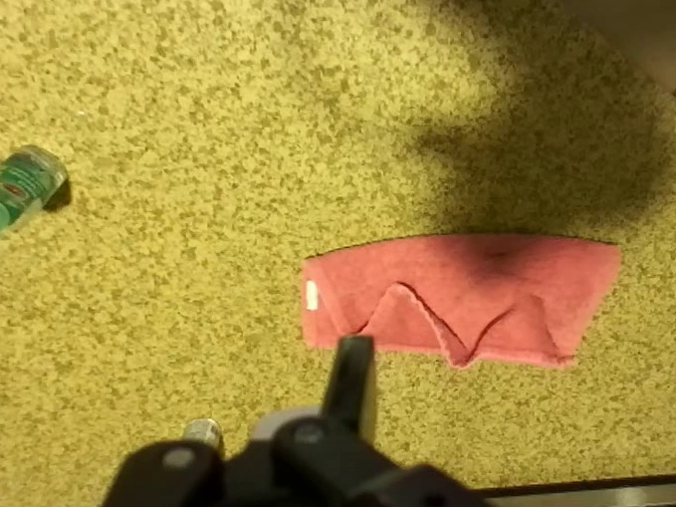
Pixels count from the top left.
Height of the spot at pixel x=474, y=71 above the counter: 0 mm
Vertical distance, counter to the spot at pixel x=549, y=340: 23 mm
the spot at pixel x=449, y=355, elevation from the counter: 24 mm
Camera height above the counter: 555 mm
